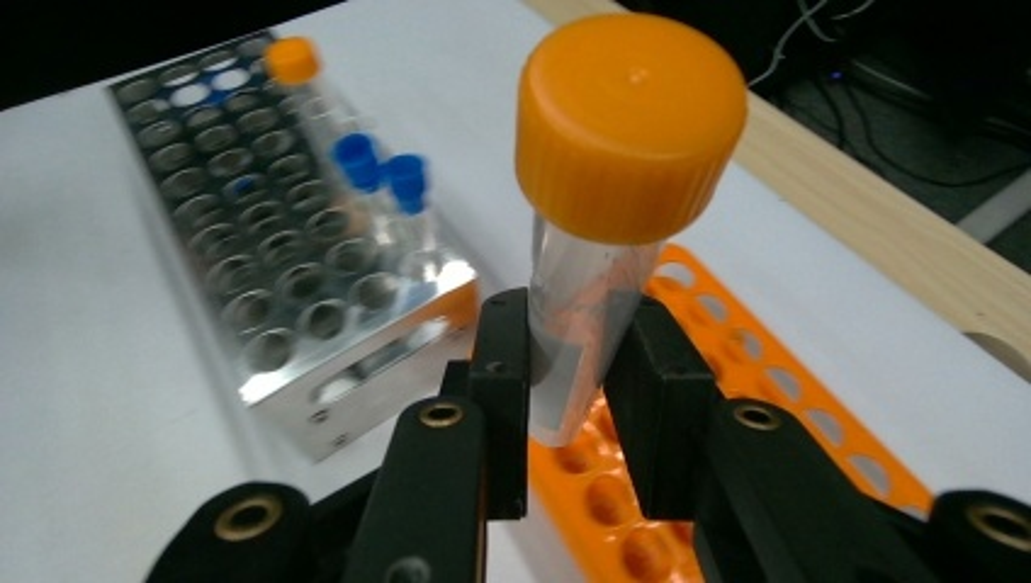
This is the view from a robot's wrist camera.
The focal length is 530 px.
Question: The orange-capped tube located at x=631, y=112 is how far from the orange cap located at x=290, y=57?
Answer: It comes to 23.0 cm.

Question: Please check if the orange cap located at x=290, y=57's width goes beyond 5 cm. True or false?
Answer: false

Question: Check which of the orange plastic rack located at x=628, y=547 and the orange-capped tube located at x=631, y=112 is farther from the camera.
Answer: The orange plastic rack is farther.

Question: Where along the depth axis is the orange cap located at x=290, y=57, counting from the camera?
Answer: Depth: 22.6 cm.

